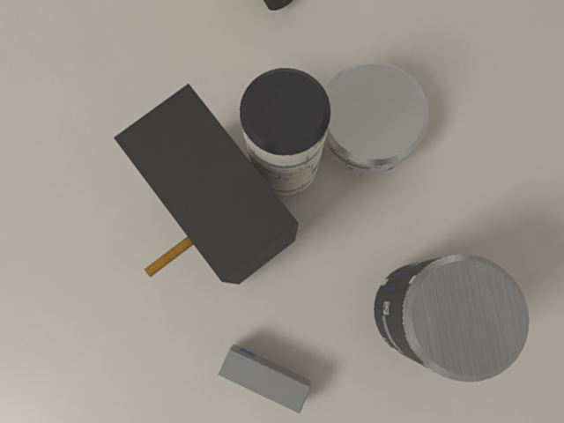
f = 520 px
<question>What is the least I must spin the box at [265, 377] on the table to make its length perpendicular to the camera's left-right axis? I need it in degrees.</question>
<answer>64</answer>
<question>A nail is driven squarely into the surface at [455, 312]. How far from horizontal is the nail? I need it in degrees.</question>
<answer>90</answer>
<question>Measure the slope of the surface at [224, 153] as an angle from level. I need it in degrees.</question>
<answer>0</answer>
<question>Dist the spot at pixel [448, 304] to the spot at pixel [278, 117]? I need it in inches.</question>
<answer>6</answer>
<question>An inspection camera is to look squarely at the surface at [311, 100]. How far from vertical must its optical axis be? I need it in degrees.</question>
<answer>0</answer>
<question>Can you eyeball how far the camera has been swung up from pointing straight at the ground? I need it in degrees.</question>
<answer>9</answer>
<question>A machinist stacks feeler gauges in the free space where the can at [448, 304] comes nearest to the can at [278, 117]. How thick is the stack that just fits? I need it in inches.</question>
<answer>4</answer>
